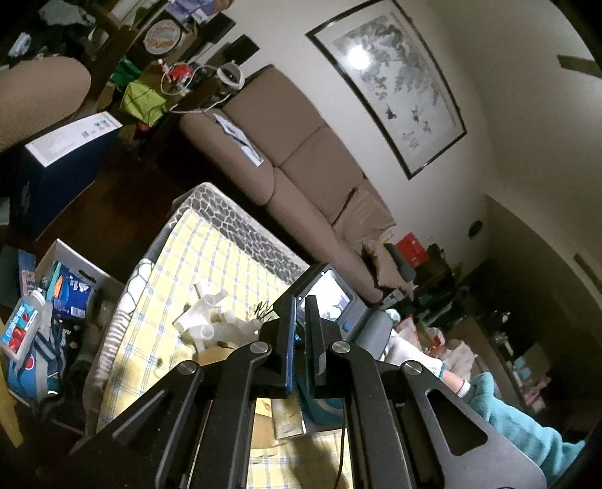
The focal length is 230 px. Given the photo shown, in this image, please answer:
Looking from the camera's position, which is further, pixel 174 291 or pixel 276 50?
pixel 276 50

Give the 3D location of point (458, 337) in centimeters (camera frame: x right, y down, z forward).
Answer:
(160.9, 96.2, 180.6)

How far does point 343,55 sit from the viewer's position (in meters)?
1.375

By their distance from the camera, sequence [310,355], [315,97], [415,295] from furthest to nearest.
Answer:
[415,295], [315,97], [310,355]

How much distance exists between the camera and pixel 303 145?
5.222 ft

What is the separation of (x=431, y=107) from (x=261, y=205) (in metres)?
1.924

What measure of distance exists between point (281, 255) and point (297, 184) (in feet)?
3.564

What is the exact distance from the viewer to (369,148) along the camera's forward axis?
6.212ft

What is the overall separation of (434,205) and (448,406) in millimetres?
2828

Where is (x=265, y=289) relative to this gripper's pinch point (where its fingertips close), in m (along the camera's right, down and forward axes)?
(-0.073, 0.066, 0.370)

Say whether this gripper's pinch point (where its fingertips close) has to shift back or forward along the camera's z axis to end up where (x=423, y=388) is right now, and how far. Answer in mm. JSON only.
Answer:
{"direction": "back", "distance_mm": 76}

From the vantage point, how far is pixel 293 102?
4.747 feet

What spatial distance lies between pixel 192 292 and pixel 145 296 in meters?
0.085

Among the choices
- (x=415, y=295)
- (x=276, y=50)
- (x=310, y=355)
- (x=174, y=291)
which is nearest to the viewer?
(x=310, y=355)

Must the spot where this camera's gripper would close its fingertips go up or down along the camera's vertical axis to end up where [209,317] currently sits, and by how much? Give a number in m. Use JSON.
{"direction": "down", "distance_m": 0.067}

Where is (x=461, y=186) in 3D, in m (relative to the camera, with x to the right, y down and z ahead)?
(1.969, -0.682, 2.270)

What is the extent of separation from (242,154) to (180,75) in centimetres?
61.5

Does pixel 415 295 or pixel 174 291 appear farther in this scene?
pixel 415 295

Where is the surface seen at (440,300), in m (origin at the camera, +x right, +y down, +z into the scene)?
(2.088, 0.857, 2.919)

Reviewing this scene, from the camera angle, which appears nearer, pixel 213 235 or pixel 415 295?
pixel 213 235

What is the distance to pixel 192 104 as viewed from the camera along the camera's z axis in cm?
87.0

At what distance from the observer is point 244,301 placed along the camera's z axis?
414 mm

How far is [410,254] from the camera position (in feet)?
7.888

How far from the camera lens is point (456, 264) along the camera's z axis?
3.088 m

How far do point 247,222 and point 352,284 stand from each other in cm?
113.9

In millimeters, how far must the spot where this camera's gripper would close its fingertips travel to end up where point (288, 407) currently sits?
236

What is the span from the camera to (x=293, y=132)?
1.526 m
